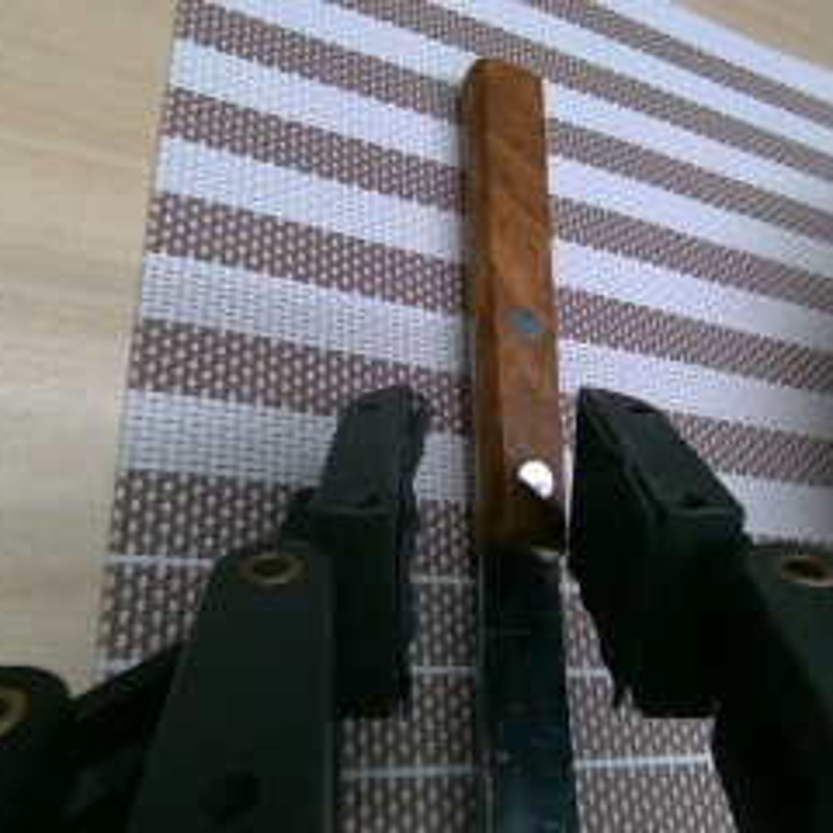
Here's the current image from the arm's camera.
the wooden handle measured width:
1.4 centimetres
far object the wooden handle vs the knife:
the wooden handle
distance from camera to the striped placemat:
18.7 centimetres
